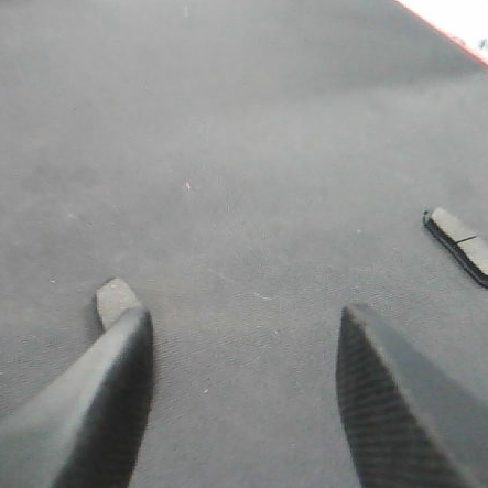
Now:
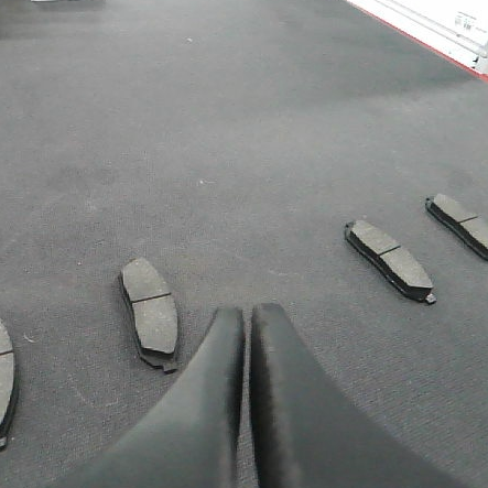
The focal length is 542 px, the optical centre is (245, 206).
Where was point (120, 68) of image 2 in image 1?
[109, 46]
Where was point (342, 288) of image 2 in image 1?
[330, 315]
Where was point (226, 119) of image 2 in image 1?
[219, 110]
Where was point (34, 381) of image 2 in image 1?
out of view
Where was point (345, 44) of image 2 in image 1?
[351, 23]
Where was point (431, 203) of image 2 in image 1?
[429, 218]
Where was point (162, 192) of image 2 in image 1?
[146, 197]
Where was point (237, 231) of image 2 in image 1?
[223, 246]
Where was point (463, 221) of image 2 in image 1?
[461, 242]
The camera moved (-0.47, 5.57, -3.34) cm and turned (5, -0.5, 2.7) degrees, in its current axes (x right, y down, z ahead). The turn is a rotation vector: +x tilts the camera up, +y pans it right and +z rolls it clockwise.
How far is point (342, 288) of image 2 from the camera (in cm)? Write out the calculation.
Match in image 1: (330, 315)
Lens distortion: small
With the camera's turn undone = (330, 315) rotated by (-5, 0.5, -2.7) degrees = (343, 361)
Parallax in y = 361 - 288 = 73 px
Pixels from centre = 361 - 206 = 155 px
Depth = (focal length * move down - pixels from centre * move ahead) / parallax = (542 * 5.57 - 155 * (-3.34)) / 73 = (3018.94 - (-517.7)) / 73 = 3536.64 / 73 = 48.4 cm
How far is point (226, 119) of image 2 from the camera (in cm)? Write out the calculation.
Match in image 1: (219, 110)
Lens distortion: small
With the camera's turn undone = (219, 110) rotated by (-5, 0.5, -2.7) degrees = (221, 159)
Parallax in y = 159 - 119 = 40 px
Pixels from centre = 159 - 206 = -47 px
Depth = (focal length * move down - pixels from centre * move ahead) / parallax = (542 * 5.57 - (-47) * (-3.34)) / 40 = (3018.94 - 156.98) / 40 = 2861.96 / 40 = 71.5 cm
